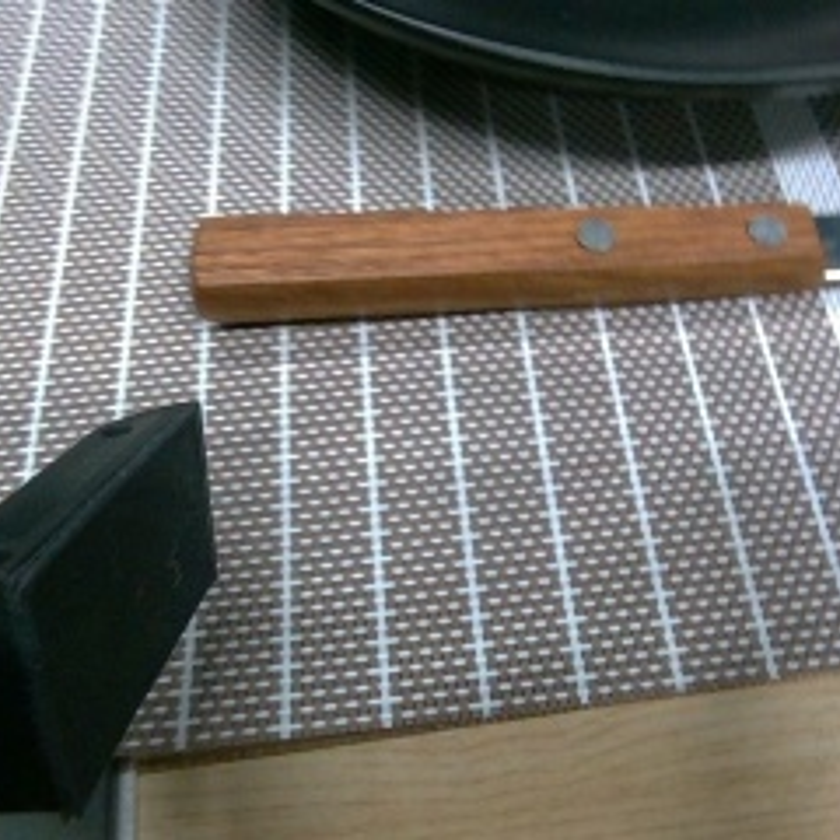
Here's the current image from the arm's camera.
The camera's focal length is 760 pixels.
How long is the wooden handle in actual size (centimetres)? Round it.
10 centimeters
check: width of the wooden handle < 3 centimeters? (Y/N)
Y
